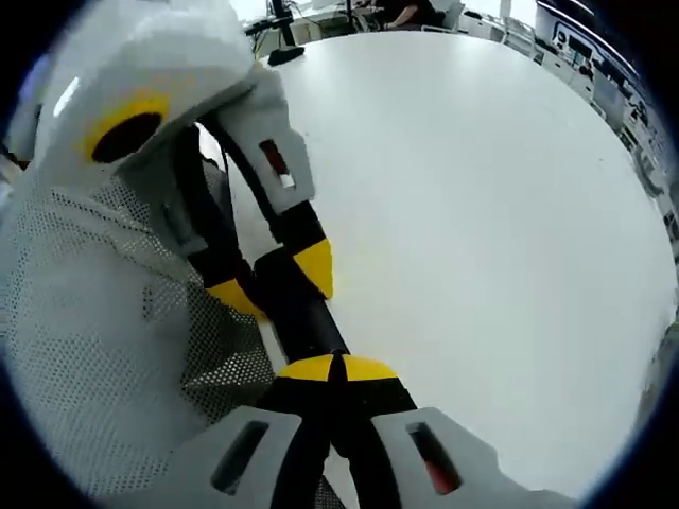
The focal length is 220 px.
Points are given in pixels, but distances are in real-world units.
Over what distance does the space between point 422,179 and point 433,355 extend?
0.14 metres

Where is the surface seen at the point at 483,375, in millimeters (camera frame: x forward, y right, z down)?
(116, 103, 85)

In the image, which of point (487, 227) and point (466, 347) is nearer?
point (466, 347)

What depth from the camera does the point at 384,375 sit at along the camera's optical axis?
83 millimetres

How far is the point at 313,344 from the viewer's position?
0.13 metres

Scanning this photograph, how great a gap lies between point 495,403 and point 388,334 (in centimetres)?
10.4

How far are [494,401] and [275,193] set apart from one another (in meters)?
0.20

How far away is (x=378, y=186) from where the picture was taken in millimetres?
185

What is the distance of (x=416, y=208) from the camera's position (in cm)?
17.2

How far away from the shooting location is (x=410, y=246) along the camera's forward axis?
16.1cm

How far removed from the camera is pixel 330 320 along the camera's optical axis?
139mm

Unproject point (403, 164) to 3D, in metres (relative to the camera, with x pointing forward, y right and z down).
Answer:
(0.191, 0.062, -0.084)

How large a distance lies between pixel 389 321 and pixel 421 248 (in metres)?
0.06

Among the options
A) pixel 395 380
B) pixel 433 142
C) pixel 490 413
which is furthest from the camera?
pixel 433 142

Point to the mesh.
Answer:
[96, 339]

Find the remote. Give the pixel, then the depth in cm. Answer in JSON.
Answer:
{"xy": [302, 318], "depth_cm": 13.5}

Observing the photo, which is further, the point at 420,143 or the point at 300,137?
the point at 420,143

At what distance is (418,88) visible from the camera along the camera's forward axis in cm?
24.5

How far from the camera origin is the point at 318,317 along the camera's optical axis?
0.447 ft
